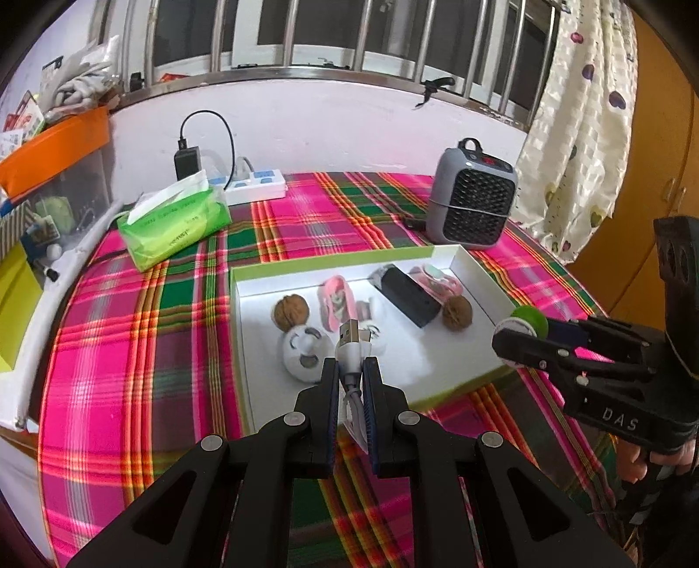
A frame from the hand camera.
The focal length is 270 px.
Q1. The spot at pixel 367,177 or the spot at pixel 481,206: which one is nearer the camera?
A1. spot at pixel 481,206

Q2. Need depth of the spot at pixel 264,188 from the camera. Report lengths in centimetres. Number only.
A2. 37.2

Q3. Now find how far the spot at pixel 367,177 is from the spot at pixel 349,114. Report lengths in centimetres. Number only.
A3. 14.3

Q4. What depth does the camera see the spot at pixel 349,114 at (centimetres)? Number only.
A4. 45.4

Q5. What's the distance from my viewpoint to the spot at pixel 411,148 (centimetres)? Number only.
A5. 54.1

